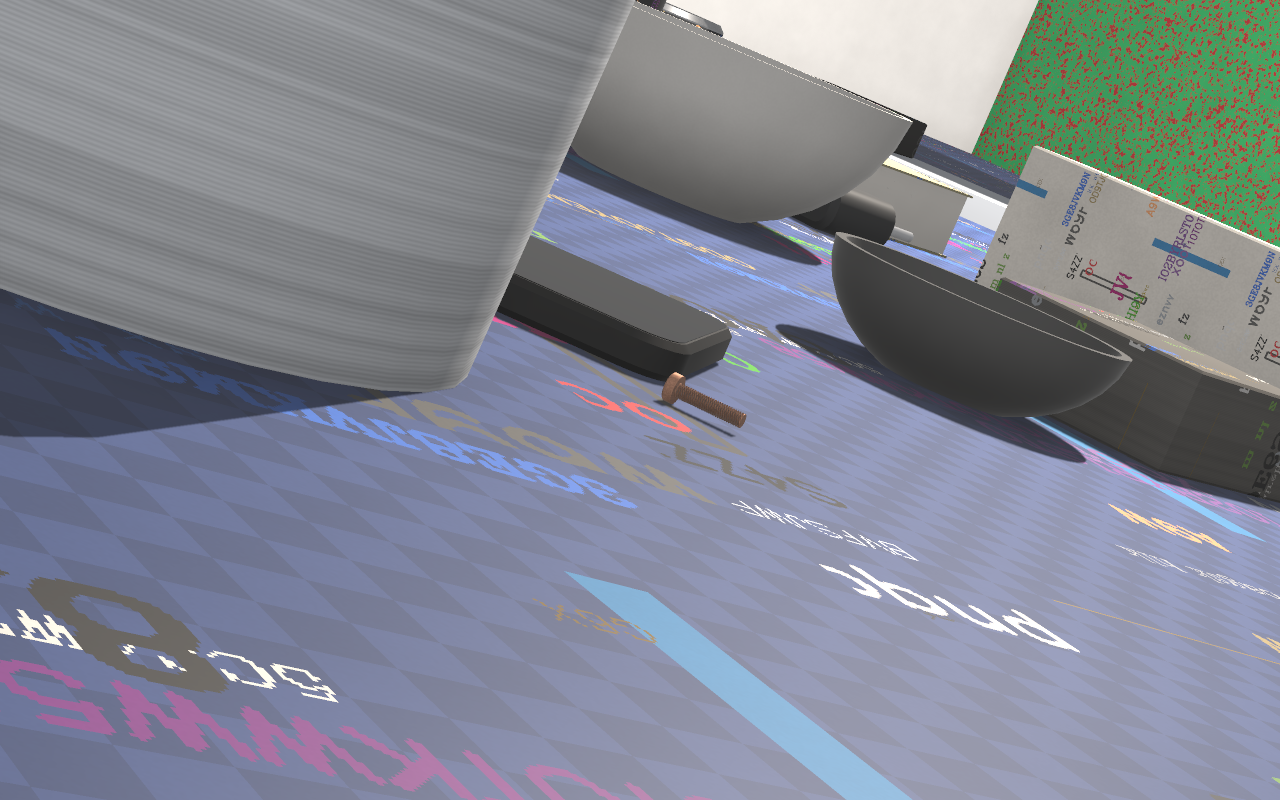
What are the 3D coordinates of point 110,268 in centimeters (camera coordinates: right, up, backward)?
(-7.2, 1.8, -37.7)

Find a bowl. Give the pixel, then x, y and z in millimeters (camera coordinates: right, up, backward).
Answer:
(728, 124), at (30, 93, -943)

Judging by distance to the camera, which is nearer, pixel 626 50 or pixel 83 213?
pixel 83 213

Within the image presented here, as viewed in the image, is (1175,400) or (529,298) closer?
(529,298)

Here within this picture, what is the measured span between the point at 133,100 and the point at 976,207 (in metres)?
1.490

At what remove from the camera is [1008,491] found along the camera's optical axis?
0.596 metres

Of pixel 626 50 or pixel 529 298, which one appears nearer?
pixel 529 298

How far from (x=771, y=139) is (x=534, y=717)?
681 millimetres

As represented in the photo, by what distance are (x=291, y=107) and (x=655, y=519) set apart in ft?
0.262

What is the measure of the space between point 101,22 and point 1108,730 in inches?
6.66

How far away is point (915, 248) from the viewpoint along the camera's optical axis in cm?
129.2

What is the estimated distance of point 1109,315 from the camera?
0.835 meters

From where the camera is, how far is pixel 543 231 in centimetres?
71.4

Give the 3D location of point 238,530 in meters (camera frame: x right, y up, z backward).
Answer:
(-0.044, -0.014, -0.303)

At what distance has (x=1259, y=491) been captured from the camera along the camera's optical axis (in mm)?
808

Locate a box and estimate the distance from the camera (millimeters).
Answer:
(1173, 403), 763 millimeters

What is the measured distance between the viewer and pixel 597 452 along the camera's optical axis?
1.439ft

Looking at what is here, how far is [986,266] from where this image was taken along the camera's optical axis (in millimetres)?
923

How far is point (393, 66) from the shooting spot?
0.387 meters
